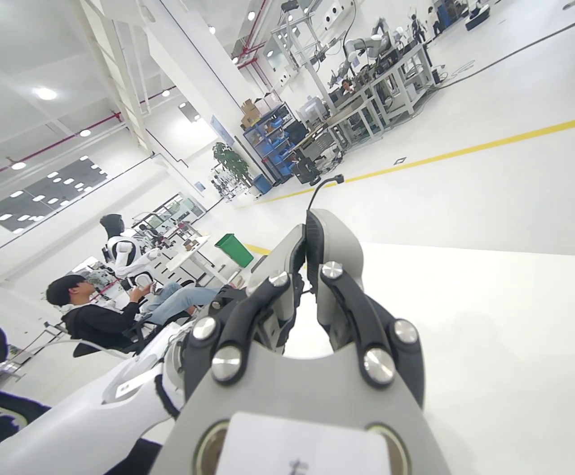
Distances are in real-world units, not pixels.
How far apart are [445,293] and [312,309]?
0.30 m

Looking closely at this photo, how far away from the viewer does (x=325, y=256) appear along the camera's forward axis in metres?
0.10

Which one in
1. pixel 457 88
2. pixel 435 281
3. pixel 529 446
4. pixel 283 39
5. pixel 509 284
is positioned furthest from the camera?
pixel 283 39

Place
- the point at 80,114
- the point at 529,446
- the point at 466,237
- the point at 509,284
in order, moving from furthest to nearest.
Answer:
the point at 80,114 → the point at 466,237 → the point at 509,284 → the point at 529,446

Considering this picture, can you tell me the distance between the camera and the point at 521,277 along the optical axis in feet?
1.03

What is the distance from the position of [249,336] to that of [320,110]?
15.168 ft

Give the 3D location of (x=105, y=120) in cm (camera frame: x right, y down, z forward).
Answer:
(-553.6, -282.7, 556.0)

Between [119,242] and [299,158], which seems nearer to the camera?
[119,242]

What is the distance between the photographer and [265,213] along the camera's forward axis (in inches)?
160.92

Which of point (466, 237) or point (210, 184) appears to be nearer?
point (466, 237)

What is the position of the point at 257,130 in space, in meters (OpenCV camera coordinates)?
(-1.090, -2.105, 4.568)

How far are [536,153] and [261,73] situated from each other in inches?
278.48

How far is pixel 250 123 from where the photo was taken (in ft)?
14.84

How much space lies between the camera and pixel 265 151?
4839 mm

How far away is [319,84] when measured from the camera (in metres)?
3.88

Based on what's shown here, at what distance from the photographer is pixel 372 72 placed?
3.34m

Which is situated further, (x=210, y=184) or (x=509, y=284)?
(x=210, y=184)

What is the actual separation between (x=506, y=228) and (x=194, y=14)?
242.17 inches

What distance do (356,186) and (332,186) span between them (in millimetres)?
595

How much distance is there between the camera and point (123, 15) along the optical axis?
3.46 metres

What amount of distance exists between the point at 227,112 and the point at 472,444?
5.44 metres

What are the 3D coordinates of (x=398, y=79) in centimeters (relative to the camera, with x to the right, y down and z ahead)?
(145.2, -221.7, 310.9)

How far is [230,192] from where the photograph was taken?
6.15m
